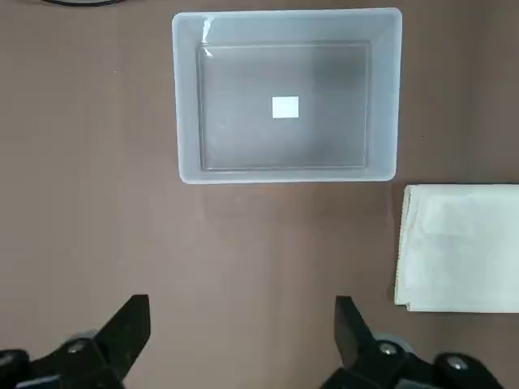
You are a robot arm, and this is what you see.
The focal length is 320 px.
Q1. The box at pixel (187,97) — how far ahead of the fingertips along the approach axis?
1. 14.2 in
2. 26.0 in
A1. 1

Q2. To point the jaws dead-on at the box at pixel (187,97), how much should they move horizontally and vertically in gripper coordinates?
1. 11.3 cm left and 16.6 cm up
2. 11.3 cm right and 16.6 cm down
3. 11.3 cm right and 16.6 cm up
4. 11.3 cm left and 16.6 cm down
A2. 1

